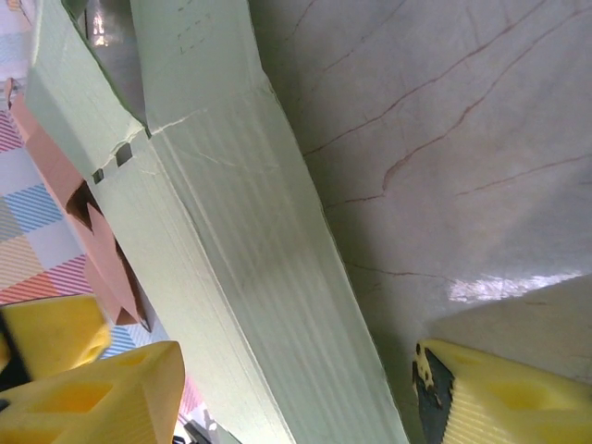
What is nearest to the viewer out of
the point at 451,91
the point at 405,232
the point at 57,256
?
the point at 451,91

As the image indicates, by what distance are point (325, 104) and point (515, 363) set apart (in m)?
0.07

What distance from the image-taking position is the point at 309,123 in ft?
0.29

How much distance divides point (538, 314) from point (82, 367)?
0.09 metres

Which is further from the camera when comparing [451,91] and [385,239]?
[385,239]

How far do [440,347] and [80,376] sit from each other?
78 millimetres

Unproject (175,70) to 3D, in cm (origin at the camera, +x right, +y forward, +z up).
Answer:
(-2.8, 8.7, 3.7)

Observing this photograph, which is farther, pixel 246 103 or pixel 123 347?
pixel 123 347

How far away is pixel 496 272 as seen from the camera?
0.226 feet

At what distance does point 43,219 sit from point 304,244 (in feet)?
2.82

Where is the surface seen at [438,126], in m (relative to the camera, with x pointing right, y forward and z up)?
(0.026, 0.065, 0.017)

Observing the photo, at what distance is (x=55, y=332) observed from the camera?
0.19 metres

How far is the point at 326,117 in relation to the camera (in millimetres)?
84

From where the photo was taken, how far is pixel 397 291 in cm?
9.2

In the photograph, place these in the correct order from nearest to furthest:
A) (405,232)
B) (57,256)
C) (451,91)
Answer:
1. (451,91)
2. (405,232)
3. (57,256)

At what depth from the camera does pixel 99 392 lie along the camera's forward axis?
0.234 feet

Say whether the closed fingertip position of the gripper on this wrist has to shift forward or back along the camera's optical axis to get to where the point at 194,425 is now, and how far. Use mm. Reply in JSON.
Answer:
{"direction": "forward", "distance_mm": 481}

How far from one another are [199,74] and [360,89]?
1.47 inches

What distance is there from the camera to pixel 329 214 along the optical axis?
98 millimetres

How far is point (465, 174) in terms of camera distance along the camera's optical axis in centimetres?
6.5

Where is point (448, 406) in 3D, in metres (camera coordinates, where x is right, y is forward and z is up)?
(0.032, 0.075, -0.038)

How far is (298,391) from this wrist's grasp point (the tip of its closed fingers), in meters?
0.02

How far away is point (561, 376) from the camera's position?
6.9cm

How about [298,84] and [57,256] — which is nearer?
[298,84]

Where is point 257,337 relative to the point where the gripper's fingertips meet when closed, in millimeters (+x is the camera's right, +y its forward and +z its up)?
(-11, 13, 2)

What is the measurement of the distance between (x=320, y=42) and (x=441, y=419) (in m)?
0.09

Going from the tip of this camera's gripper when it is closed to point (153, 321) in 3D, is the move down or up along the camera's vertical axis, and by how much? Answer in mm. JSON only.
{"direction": "down", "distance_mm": 83}
